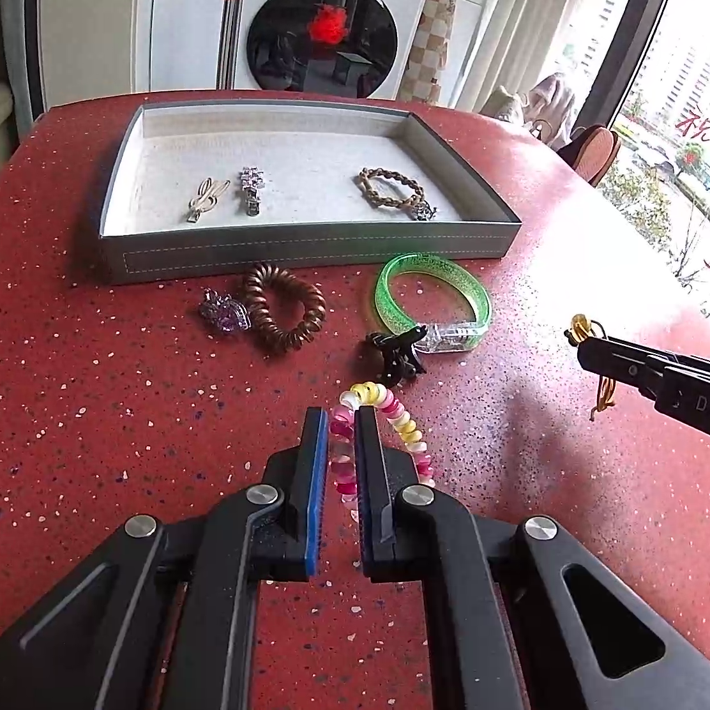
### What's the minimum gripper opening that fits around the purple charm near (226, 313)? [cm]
It measures about 2.0 centimeters.

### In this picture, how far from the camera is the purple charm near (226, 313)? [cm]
19.7 centimeters or so.

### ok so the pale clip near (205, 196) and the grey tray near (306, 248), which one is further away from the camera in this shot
The pale clip is more distant.

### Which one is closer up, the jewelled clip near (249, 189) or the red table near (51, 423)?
The red table is in front.

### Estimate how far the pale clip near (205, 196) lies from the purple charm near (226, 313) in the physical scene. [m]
I get 0.119 meters.

